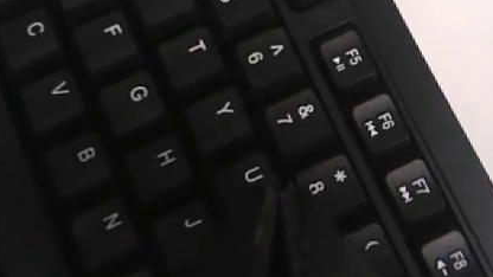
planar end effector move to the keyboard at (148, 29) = 34 millimeters to the left / 35 millimeters up
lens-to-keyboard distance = 160 millimeters
